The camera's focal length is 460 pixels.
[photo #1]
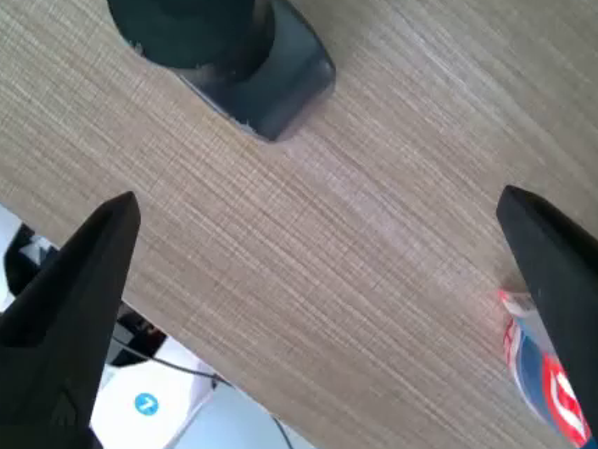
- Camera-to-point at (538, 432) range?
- 27.0 centimetres
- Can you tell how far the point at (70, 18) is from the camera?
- 22.5 centimetres
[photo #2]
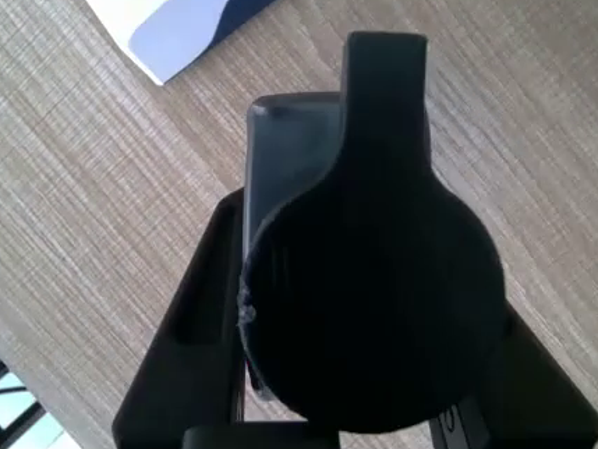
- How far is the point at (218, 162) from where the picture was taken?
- 19.5 centimetres
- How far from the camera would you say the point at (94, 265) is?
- 20.1 centimetres
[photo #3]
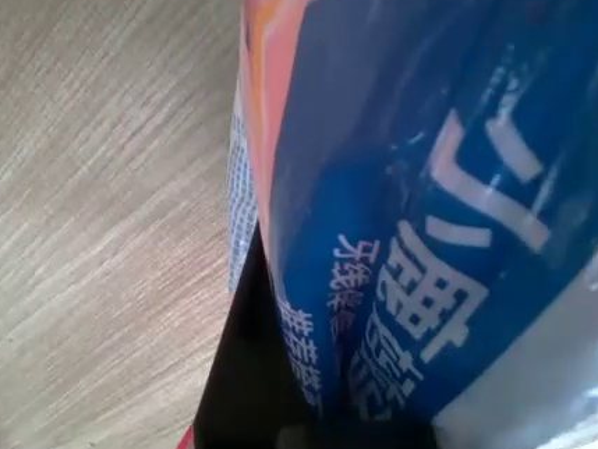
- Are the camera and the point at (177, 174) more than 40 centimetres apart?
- No
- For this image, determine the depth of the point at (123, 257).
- 21.6 centimetres
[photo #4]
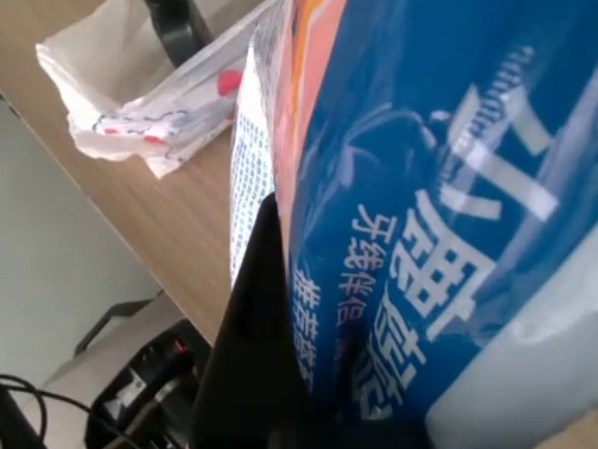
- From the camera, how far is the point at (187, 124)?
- 40.7 centimetres
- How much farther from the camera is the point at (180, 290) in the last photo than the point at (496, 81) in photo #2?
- 20.9 centimetres
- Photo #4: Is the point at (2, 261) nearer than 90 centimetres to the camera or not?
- No
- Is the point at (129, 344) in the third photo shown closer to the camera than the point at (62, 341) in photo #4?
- Yes
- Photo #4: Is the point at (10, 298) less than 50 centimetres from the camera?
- No
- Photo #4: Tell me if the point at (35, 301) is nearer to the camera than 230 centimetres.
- Yes
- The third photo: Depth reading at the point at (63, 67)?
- 18.6 centimetres
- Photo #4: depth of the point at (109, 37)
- 46.4 centimetres
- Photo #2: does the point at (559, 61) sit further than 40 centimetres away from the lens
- No
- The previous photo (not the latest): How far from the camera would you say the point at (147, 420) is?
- 25.4 centimetres
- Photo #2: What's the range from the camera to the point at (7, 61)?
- 19.1 centimetres
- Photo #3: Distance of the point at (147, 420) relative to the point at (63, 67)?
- 19.1 centimetres
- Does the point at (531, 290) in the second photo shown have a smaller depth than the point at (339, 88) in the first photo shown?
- Yes
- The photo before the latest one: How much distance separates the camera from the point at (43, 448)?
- 27.9 centimetres
